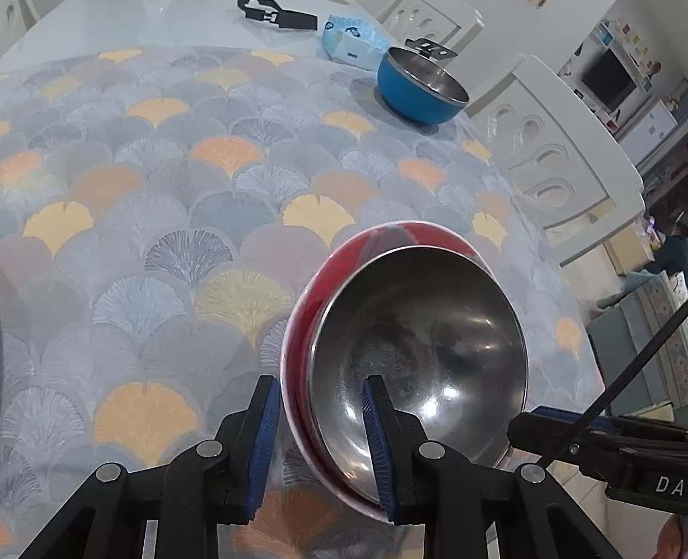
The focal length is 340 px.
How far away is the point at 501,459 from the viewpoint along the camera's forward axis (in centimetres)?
14.3

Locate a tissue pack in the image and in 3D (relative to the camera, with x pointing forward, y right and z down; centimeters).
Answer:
(353, 37), at (40.3, 2.0, -35.2)

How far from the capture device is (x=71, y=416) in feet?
0.411

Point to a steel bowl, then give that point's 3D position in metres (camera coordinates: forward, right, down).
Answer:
[422, 349], at (0.166, 0.040, 0.035)

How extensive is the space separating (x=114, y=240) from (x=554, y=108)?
61.4cm

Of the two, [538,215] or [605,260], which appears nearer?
[538,215]

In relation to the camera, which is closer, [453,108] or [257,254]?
[257,254]

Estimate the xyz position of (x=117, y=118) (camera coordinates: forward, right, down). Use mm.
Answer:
(229, -197, -148)

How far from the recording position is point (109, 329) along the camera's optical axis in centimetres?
15.6

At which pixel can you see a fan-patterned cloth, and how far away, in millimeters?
[167,194], 213 millimeters

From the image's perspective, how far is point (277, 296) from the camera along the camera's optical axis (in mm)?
207

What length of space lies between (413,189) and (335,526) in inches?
11.22

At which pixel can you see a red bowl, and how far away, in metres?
(377, 238), 0.155 metres

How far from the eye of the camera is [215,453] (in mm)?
71

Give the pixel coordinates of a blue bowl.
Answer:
[418,84]

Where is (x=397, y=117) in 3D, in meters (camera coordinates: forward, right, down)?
(0.379, 0.067, -0.198)

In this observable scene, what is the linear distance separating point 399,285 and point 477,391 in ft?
0.246

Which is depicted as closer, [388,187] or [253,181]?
[253,181]

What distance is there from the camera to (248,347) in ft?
0.606

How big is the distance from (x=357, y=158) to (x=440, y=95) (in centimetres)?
13.5

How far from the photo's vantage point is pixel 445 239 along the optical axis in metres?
0.174

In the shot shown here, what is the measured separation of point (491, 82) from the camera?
1.725 ft
